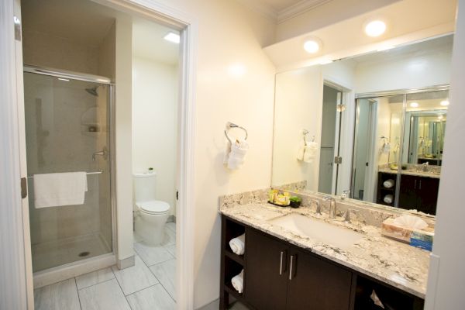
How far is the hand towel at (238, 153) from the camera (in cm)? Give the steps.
Opposite edges: (241, 140), (233, 170)
True span ≈ 23.1 cm
Apparent span = √((241 - 233)² + (170 - 140)²) = 31 px
Focal length ≈ 220 px
Depth = focal length × true span / apparent span = 220 × 23.1 / 31 = 163.9 cm
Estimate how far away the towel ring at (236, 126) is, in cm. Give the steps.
Opposite edges: (224, 132), (248, 132)
True span ≈ 18.2 cm
Apparent span = 248 - 224 = 24 px
Depth = focal length × true span / apparent span = 220 × 18.2 / 24 = 166.8 cm
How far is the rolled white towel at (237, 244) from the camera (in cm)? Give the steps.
Opposite edges: (242, 234), (242, 255)
True span ≈ 15.2 cm
Apparent span = 255 - 234 = 21 px
Depth = focal length × true span / apparent span = 220 × 15.2 / 21 = 159.2 cm
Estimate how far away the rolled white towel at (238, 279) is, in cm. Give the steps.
Opposite edges: (242, 269), (241, 293)
True span ≈ 17.8 cm
Apparent span = √((242 - 241)² + (293 - 269)²) = 24 px
Depth = focal length × true span / apparent span = 220 × 17.8 / 24 = 163.2 cm
